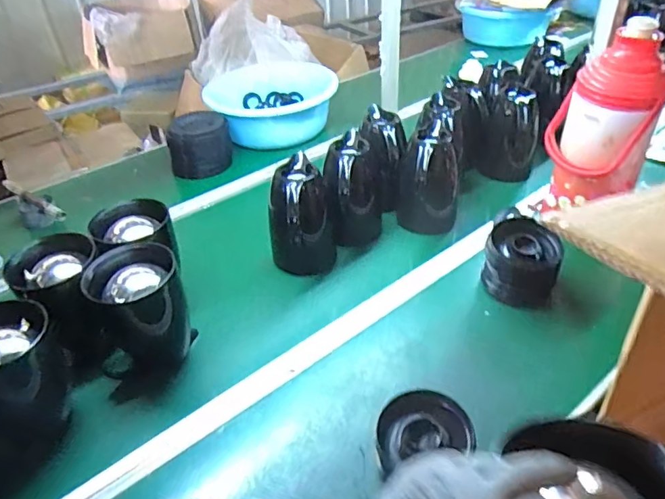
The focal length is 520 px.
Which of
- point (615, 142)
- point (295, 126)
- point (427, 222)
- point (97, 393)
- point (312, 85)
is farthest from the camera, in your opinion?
point (312, 85)

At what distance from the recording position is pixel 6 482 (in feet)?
2.290

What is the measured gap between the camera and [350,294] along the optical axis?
1000 millimetres

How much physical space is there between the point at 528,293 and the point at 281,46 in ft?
5.296

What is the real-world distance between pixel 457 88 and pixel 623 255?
102.0 centimetres

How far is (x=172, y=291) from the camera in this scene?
0.788 m

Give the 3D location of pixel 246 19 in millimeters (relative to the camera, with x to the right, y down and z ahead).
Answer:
(-348, -932, 2123)

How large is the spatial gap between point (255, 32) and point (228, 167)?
0.966 metres

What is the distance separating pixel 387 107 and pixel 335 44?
82.3 centimetres

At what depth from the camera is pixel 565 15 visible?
219.1 centimetres

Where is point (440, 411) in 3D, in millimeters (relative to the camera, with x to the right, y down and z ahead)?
(139, 209, 666)

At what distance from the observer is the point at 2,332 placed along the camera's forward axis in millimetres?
700

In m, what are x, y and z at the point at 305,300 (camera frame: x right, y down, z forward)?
(-0.051, 0.097, 0.988)

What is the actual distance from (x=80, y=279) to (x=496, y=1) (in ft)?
5.988

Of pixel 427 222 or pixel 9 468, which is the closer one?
pixel 9 468

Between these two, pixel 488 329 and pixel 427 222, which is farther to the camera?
pixel 427 222

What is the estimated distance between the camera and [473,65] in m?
1.788

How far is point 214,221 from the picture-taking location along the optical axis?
1.108 metres

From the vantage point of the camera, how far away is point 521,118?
44.81 inches

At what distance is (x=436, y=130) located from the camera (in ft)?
3.445

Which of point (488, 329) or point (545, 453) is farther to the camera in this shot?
point (488, 329)

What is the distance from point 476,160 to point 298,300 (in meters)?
0.578

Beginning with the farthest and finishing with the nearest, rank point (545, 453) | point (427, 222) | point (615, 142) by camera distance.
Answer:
point (427, 222), point (615, 142), point (545, 453)
